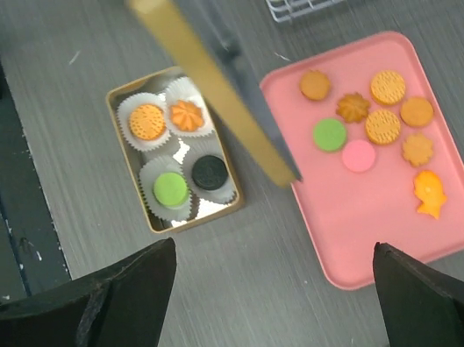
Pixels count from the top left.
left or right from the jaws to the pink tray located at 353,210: Right.
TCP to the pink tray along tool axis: 20.8 centimetres.
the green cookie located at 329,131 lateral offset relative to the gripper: 6.8 centimetres right.
